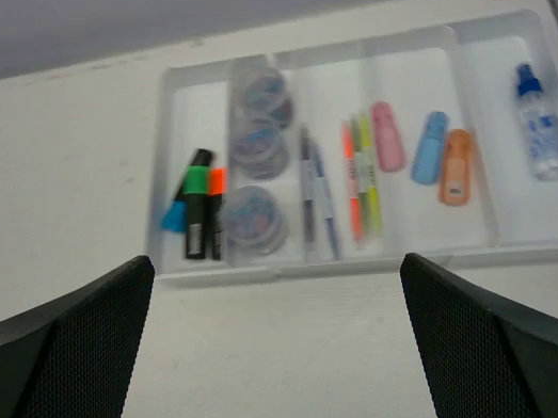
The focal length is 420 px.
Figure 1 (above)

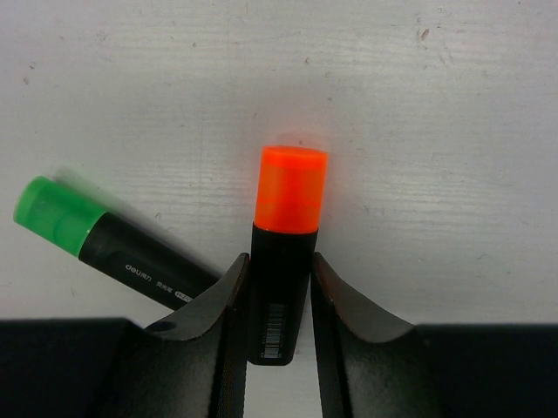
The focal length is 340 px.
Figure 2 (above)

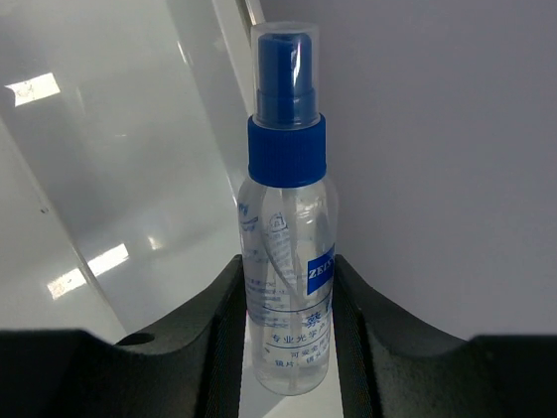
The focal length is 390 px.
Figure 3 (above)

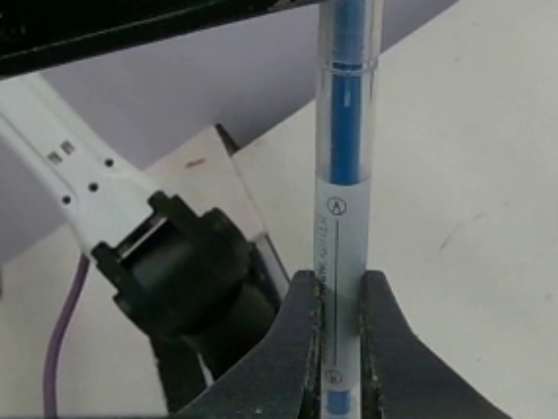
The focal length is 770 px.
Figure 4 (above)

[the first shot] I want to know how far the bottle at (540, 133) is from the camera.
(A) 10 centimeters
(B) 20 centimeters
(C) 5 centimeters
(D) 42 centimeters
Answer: D
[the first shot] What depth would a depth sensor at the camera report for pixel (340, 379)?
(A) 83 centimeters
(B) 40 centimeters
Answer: B
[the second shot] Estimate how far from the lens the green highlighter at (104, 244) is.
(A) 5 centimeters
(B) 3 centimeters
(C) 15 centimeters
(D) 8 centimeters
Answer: C
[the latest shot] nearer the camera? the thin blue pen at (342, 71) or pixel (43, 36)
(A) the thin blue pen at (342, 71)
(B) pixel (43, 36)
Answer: A
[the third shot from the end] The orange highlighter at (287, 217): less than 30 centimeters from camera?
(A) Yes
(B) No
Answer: A
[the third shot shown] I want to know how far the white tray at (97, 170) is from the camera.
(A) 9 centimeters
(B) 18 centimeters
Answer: B
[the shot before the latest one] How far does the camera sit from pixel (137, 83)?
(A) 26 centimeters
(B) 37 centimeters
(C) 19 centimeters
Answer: C
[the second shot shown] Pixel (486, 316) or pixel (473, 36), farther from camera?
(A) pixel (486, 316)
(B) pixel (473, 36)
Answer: A
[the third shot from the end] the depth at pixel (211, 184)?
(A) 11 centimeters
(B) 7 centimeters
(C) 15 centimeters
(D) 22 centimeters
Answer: C
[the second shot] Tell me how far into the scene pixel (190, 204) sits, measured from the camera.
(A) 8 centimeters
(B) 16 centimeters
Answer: B
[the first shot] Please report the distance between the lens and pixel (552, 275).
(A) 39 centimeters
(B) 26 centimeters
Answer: A
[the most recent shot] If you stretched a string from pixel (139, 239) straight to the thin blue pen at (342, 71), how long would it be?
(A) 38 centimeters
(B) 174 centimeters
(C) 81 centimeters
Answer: A
